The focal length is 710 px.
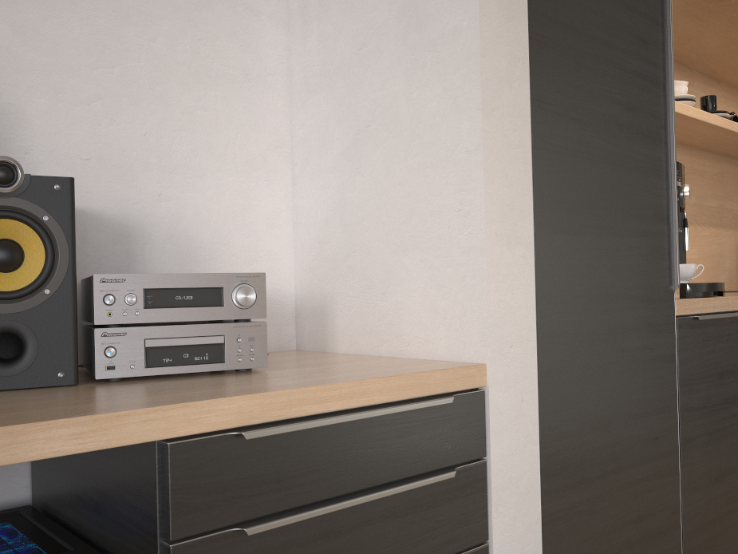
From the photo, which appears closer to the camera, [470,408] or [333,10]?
[470,408]

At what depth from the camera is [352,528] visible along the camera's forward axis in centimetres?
107

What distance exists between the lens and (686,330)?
1825 mm

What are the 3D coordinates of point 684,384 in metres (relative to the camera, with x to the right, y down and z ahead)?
(0.81, 0.28, 1.81)

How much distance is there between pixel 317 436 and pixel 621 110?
3.57 feet

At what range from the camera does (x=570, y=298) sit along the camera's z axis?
4.84ft

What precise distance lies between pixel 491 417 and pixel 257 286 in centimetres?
49

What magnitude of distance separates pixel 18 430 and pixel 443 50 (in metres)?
1.00

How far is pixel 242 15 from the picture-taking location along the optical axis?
1.67 metres

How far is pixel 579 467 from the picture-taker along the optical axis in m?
1.48

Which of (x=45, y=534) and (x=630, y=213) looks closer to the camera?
(x=45, y=534)

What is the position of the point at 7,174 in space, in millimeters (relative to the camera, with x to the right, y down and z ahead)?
(-543, -154, 1069)

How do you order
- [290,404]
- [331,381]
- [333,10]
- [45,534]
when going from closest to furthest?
[290,404], [331,381], [45,534], [333,10]

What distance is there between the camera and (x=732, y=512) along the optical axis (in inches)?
78.0

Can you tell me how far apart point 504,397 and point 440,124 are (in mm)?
535

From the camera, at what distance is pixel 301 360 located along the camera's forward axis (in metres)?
1.45

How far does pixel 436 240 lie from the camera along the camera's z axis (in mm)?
1383

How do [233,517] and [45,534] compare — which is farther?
[45,534]

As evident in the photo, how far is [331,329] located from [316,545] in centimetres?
67

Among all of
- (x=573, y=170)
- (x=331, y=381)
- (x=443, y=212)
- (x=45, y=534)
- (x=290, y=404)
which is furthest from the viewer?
(x=573, y=170)

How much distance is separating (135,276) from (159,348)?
124 millimetres

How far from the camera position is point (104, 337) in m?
1.13

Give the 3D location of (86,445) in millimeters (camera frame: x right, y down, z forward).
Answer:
(-325, 194, 812)
